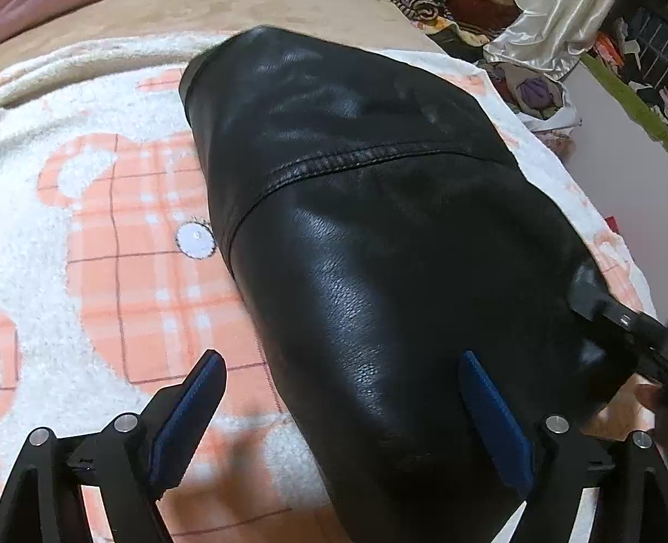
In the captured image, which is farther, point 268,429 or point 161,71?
point 161,71

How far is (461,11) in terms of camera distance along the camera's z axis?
3.764 feet

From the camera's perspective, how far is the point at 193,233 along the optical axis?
0.198 meters

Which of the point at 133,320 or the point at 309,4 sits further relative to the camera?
the point at 309,4

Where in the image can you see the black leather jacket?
(384, 270)

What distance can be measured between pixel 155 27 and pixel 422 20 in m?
1.223

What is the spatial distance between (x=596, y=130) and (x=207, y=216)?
1.803 m

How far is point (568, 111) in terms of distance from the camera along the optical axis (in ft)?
3.545

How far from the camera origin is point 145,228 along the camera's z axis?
0.189 m

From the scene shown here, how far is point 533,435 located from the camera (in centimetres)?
6.6

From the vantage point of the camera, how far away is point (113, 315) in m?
0.154

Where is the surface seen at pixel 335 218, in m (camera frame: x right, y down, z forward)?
(0.000, -0.018, 0.118)

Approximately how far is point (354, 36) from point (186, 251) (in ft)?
1.707

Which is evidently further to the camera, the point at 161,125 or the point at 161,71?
the point at 161,71

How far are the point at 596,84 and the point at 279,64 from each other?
5.969 ft

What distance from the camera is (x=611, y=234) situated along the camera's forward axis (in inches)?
13.01

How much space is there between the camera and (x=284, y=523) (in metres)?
0.125

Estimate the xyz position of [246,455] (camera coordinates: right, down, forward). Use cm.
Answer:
(-4.2, 8.7, 14.0)
